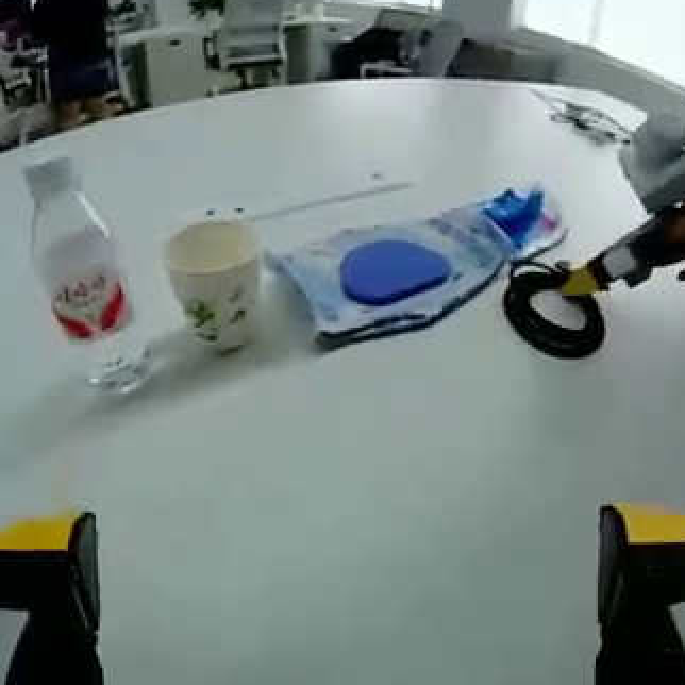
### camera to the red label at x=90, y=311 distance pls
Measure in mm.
I'd estimate 241 mm.

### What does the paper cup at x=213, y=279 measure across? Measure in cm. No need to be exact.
I'd estimate 6 cm.

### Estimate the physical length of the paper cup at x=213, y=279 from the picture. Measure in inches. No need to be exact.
Around 4 in long.

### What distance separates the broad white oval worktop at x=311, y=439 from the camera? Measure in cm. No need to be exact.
That's 28 cm.

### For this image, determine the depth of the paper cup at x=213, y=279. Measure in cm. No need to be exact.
28 cm or so.

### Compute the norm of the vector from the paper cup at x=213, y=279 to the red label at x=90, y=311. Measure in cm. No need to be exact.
That's roughly 8 cm.

